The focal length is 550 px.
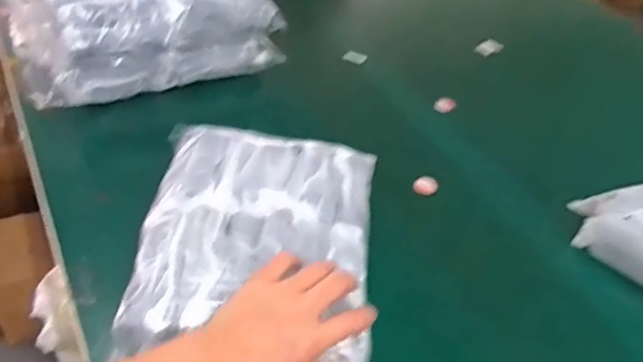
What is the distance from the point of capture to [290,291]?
0.41 meters

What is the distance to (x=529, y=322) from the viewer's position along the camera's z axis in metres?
0.66

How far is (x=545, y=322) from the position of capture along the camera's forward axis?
654 millimetres

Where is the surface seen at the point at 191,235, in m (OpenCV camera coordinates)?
(-0.111, 0.046, 0.460)

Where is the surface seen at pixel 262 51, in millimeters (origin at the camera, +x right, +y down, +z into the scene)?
(-81, -172, 743)

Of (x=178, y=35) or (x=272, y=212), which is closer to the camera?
(x=272, y=212)

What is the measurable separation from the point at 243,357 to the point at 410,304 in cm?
36.5

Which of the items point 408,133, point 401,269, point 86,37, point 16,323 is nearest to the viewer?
point 86,37

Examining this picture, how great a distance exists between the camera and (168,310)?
419 mm

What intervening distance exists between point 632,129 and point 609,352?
0.50 metres

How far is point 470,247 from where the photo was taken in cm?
70.7

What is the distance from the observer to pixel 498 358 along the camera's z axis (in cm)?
66.3

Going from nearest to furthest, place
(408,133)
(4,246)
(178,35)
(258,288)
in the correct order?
(258,288) → (178,35) → (408,133) → (4,246)

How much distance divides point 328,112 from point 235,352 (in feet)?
1.59

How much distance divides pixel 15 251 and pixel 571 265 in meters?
0.99

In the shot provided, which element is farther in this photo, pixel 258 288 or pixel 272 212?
pixel 272 212

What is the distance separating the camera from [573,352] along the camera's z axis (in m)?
0.63

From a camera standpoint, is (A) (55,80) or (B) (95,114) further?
(B) (95,114)

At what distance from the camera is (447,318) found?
69.4 centimetres

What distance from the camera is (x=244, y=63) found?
2.414 feet

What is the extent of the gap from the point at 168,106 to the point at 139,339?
0.38m

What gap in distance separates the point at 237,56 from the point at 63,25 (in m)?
0.22

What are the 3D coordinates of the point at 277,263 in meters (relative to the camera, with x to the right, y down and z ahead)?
(-0.034, 0.063, 0.421)
